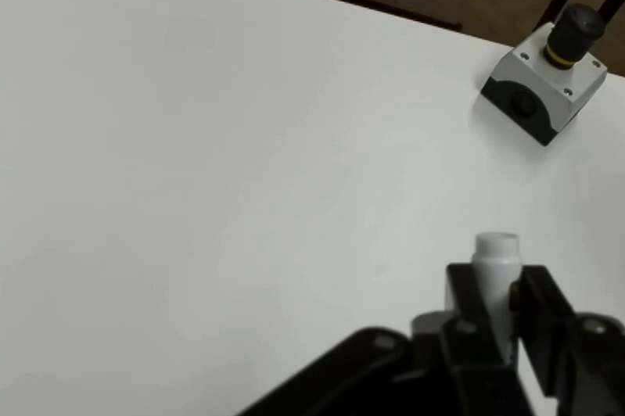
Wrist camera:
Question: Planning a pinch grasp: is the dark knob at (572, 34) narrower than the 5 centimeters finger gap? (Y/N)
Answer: Y

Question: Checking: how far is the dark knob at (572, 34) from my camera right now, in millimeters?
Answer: 466 millimeters

